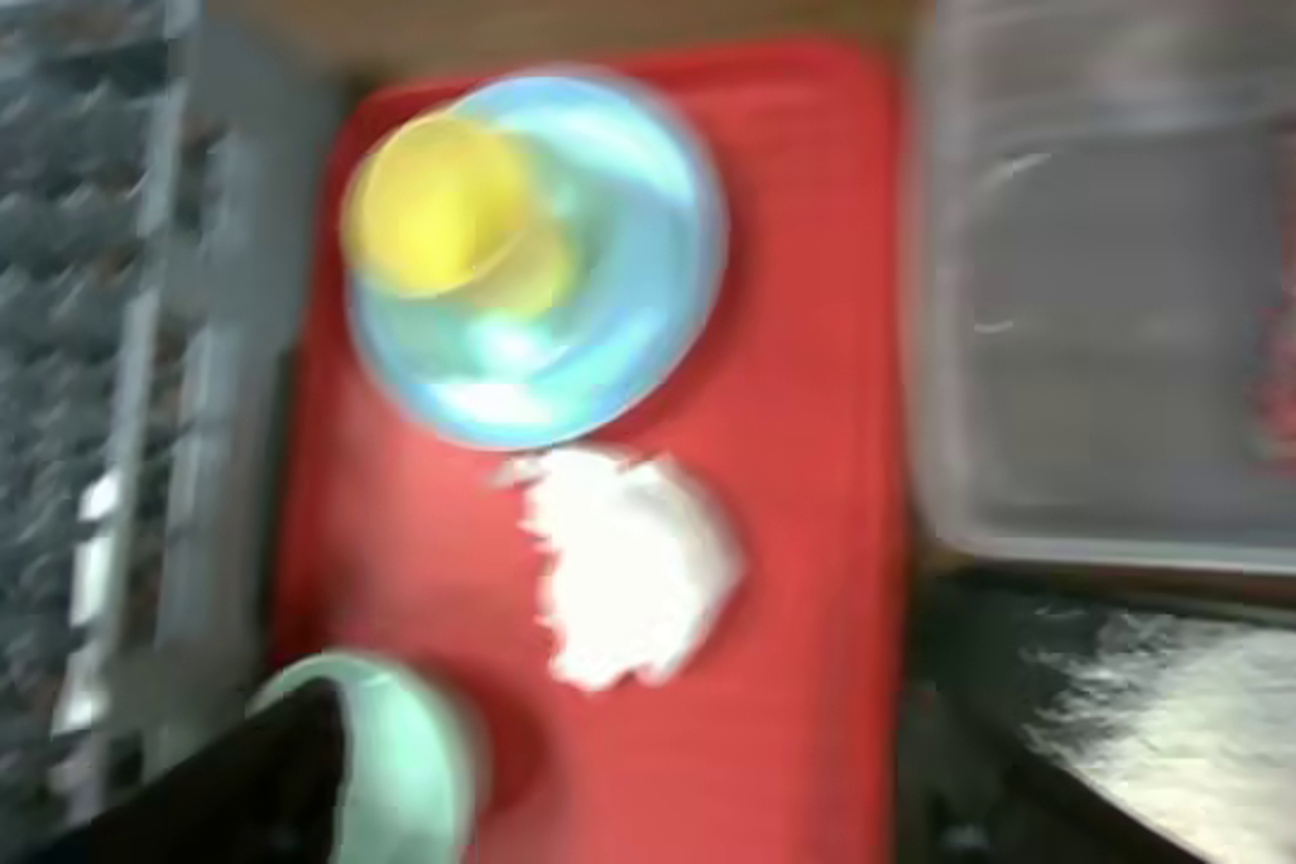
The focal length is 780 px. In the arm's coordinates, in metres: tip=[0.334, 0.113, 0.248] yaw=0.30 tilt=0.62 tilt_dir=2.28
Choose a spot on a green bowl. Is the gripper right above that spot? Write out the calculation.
Green bowl: pixel (406, 802)
Spot straight below the gripper: (783, 584)
Error right in the picture: about -0.167 m
Error up in the picture: about -0.100 m
Picture right, in the arm's axes = (cos(yaw), sin(yaw)) = (cos(0.30), sin(0.30)) = (0.955, 0.296)
Picture up, in the arm's axes = (-sin(yaw), cos(yaw)) = (-0.296, 0.955)
Move = error right * picture right + error up * picture up = -0.167 * (0.955, 0.296) + (-0.100) * (-0.296, 0.955) = (-0.130, -0.145) m
Goal = tip + move = (0.334, 0.113) + (-0.130, -0.145) = (0.204, -0.032) m
Distance to move = sqrt((-0.130)^2 + (-0.145)^2) = 0.195 m
Lined up (within 0.02 m)? 0.195 >= 0.02, so no
